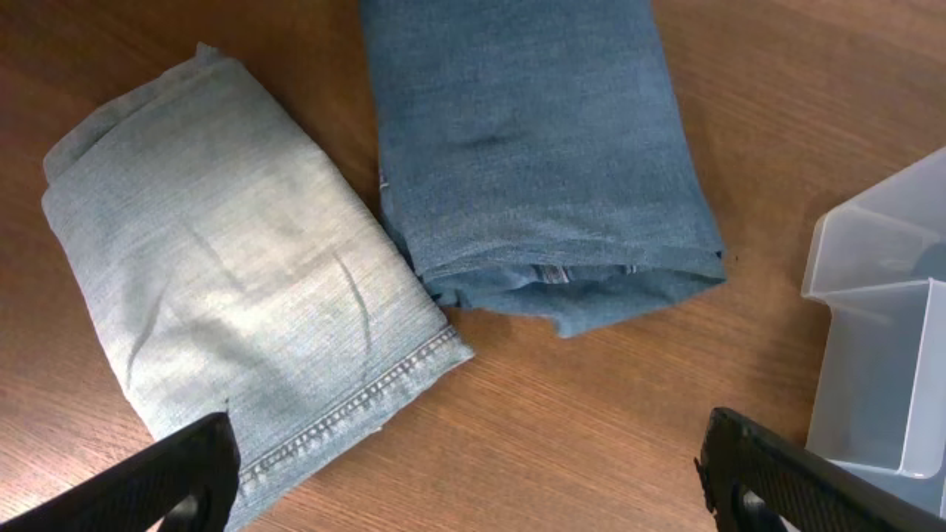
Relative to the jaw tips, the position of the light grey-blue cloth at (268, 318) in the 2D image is higher.
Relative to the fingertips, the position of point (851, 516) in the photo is lower.
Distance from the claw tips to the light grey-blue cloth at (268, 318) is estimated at 205 millimeters.
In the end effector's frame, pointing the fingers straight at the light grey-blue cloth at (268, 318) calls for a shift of 114 millimeters left and 70 millimeters down.
